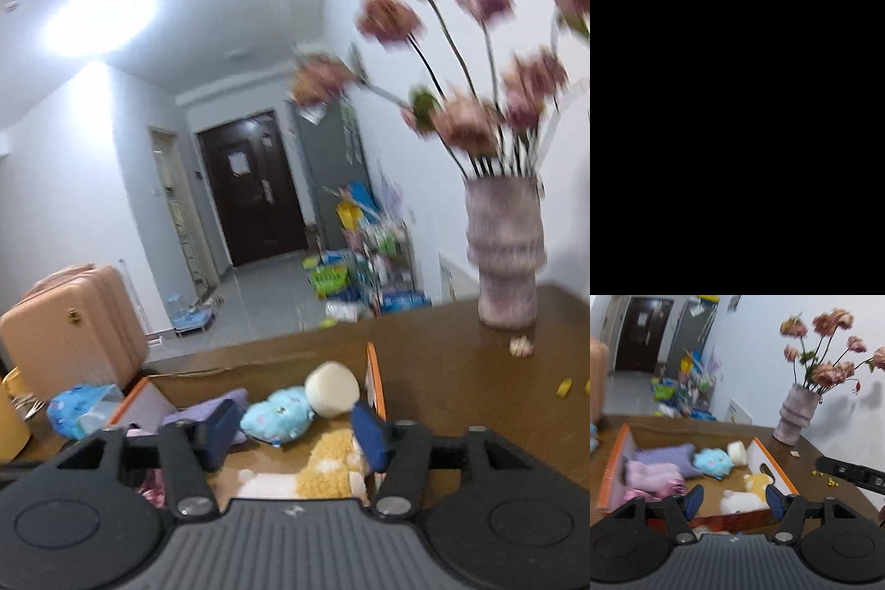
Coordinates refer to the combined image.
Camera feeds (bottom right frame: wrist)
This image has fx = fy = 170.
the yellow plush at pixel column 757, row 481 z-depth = 0.337 metres
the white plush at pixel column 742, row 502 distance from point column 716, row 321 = 2.783 metres
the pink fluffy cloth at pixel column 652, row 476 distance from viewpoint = 0.260 metres
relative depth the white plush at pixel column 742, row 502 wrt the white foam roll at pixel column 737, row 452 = -0.138 metres
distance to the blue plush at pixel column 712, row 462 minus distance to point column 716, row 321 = -1.798 metres
